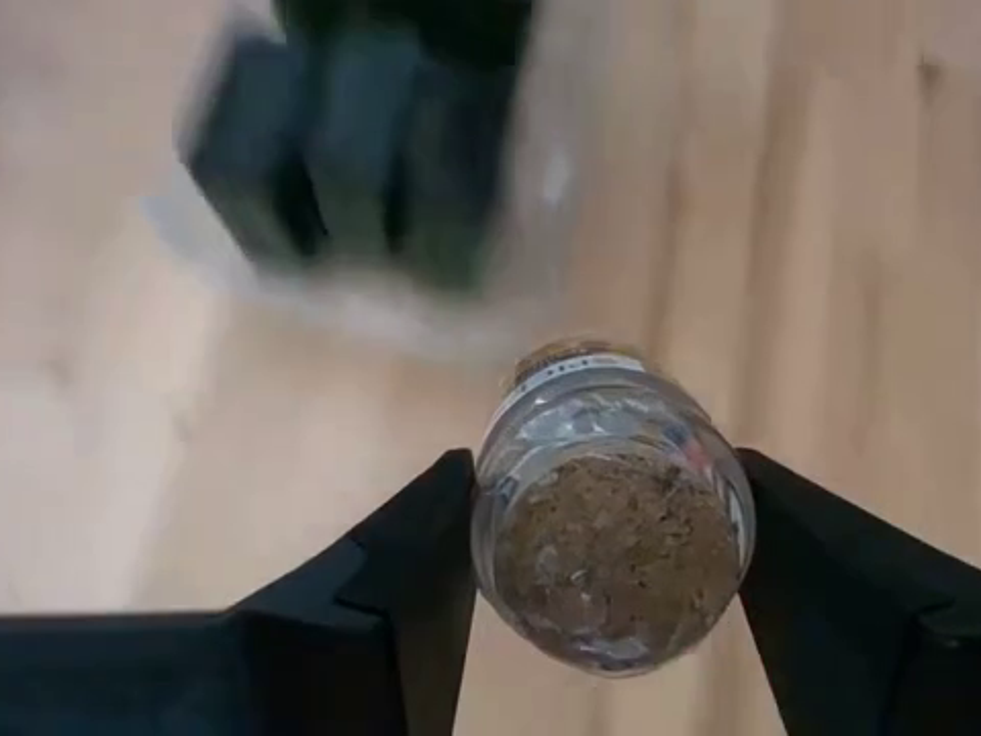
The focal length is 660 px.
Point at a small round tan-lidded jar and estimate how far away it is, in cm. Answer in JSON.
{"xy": [614, 542], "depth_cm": 8.2}
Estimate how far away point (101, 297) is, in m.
0.27
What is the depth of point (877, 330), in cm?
34.2
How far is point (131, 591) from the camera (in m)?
0.25
